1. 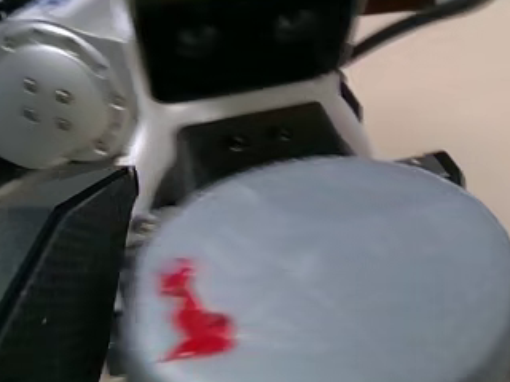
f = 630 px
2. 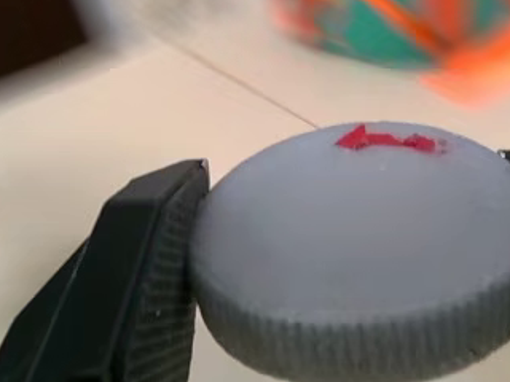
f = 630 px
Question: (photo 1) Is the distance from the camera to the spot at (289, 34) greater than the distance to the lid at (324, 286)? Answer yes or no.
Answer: Yes.

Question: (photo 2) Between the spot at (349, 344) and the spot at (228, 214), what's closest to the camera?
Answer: The spot at (349, 344).

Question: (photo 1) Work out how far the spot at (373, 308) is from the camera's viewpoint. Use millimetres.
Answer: 68 mm.

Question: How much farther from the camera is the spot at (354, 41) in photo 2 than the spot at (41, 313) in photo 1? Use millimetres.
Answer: 480 mm.

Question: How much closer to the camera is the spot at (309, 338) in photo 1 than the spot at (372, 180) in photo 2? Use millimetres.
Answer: 25 mm.

